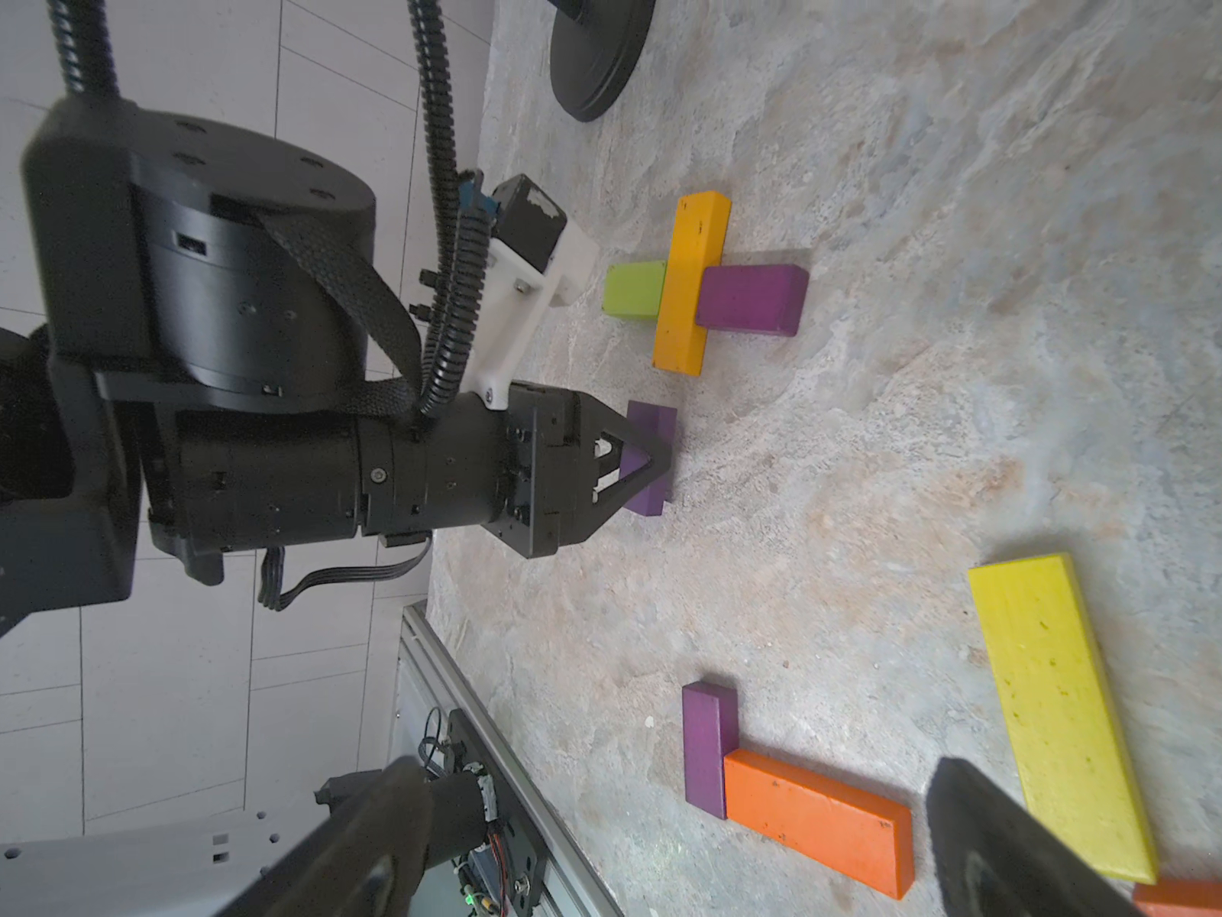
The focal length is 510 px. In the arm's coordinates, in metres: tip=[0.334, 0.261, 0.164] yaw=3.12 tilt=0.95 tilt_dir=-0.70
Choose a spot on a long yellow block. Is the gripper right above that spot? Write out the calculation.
Long yellow block: pixel (1079, 785)
Spot straight below the gripper: (971, 652)
Gap right in the picture ~ 0.035 m
Gap up in the picture ~ -0.029 m
Picture right, in the arm's axes = (cos(yaw), sin(yaw)) = (cos(3.12), sin(3.12)) = (-1.000, 0.022)
Picture up, in the arm's axes = (-sin(yaw), cos(yaw)) = (-0.022, -1.000)
Move = gap right * picture right + gap up * picture up = 0.035 * (-1.000, 0.022) + (-0.029) * (-0.022, -1.000) = (-0.034, 0.030) m
New position = tip + move = (0.334, 0.261) + (-0.034, 0.030) = (0.300, 0.291) m
Length of the move = sqrt((-0.034)**2 + 0.030**2) = 0.045 m
Lined up (within 0.02 m)? 0.045 >= 0.02, so no
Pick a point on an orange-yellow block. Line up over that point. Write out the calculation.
Orange-yellow block: pixel (835, 823)
Spot straight below the gripper: (971, 652)
Gap right in the picture ~ -0.051 m
Gap up in the picture ~ -0.073 m
Picture right, in the arm's axes = (cos(yaw), sin(yaw)) = (cos(3.12), sin(3.12)) = (-1.000, 0.022)
Picture up, in the arm's axes = (-sin(yaw), cos(yaw)) = (-0.022, -1.000)
Move = gap right * picture right + gap up * picture up = -0.051 * (-1.000, 0.022) + (-0.073) * (-0.022, -1.000) = (0.053, 0.072) m
New position = tip + move = (0.334, 0.261) + (0.053, 0.072) = (0.387, 0.333) m
Length of the move = sqrt(0.053**2 + 0.072**2) = 0.089 m
Already lined up (within 0.02 m)? 0.089 >= 0.02, so no
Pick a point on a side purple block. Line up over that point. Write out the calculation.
Side purple block: pixel (708, 701)
Spot straight below the gripper: (971, 652)
Gap right in the picture ~ -0.126 m
Gap up in the picture ~ -0.043 m
Picture right, in the arm's axes = (cos(yaw), sin(yaw)) = (cos(3.12), sin(3.12)) = (-1.000, 0.022)
Picture up, in the arm's axes = (-sin(yaw), cos(yaw)) = (-0.022, -1.000)
Move = gap right * picture right + gap up * picture up = -0.126 * (-1.000, 0.022) + (-0.043) * (-0.022, -1.000) = (0.127, 0.040) m
New position = tip + move = (0.334, 0.261) + (0.127, 0.040) = (0.461, 0.301) m
Length of the move = sqrt(0.127**2 + 0.040**2) = 0.133 m
Already lined up (within 0.02 m)? 0.133 >= 0.02, so no
